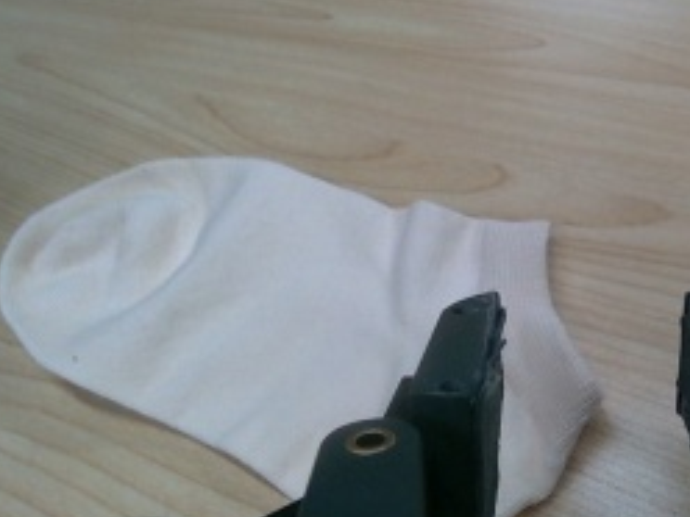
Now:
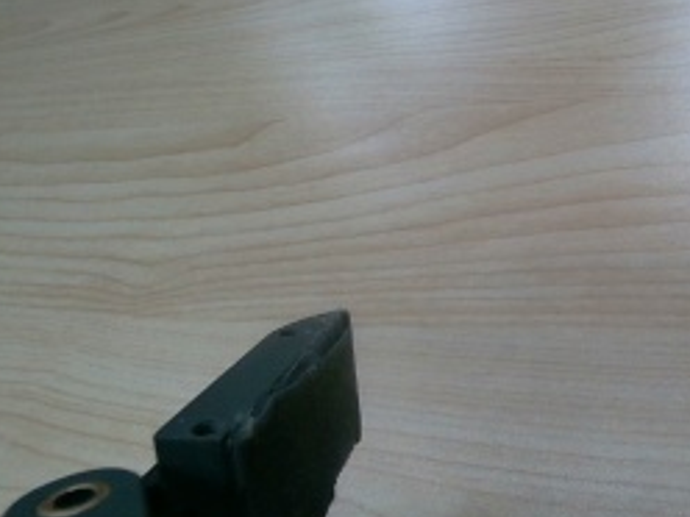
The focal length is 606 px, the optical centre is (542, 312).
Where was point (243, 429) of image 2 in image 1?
on the gripper
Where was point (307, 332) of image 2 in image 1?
on the gripper
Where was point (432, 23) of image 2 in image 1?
out of view
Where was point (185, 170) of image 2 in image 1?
out of view
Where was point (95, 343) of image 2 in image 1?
out of view
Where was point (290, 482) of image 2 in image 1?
on the gripper
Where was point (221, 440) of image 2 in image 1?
on the gripper
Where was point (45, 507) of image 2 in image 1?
on the gripper
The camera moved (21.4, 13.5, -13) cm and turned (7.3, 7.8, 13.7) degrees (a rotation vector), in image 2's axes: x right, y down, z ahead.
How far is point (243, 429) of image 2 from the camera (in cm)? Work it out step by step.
Match in image 1: it moves with the camera, so can't triangulate
Estimated depth ~ 6.5 cm
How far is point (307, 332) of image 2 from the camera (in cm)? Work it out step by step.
Match in image 1: it moves with the camera, so can't triangulate
Estimated depth ~ 8.8 cm
